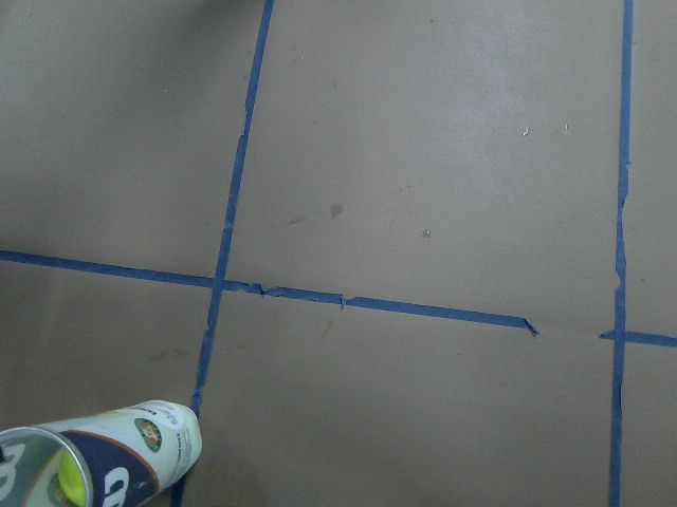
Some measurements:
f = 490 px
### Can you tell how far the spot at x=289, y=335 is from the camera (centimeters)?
Depth: 47.9 cm.

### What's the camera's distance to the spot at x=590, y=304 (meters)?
About 0.475 m.

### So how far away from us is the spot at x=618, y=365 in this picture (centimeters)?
46.2 cm.

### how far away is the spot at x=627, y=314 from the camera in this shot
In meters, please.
Depth: 0.472 m.

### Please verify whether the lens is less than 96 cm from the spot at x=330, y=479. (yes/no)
yes

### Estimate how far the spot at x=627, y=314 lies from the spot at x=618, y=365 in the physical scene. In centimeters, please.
Looks like 5.1 cm.

